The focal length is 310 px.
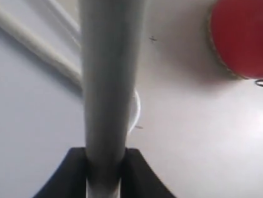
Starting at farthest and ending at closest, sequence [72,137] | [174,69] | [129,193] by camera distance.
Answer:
[174,69] → [72,137] → [129,193]

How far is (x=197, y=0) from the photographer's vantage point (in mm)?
418

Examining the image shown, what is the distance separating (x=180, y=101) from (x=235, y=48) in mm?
89

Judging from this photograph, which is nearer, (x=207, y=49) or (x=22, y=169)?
(x=22, y=169)

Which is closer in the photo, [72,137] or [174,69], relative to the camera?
[72,137]

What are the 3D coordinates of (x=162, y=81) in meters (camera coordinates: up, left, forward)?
(0.020, -0.035, 0.356)

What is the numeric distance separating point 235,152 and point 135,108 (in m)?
0.158

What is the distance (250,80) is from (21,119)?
323 mm

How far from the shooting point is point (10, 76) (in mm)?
258

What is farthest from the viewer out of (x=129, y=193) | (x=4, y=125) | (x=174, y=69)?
(x=174, y=69)

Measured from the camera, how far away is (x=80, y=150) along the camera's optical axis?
111 millimetres

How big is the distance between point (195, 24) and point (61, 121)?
0.228 m

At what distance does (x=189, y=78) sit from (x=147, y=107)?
0.254 feet

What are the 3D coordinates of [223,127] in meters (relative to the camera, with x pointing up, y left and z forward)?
(-0.035, -0.113, 0.396)

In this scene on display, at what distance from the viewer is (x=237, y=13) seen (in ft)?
1.172

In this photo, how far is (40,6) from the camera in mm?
288

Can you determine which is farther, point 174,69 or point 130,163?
point 174,69

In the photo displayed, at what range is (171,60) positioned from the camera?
14.57 inches

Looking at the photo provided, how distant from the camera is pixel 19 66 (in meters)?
0.264

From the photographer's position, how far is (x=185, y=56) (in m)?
0.385

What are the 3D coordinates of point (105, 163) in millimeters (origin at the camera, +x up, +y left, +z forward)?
(-22, 9, 105)

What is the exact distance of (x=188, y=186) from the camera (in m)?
0.347

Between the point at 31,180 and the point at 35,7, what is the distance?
0.158m
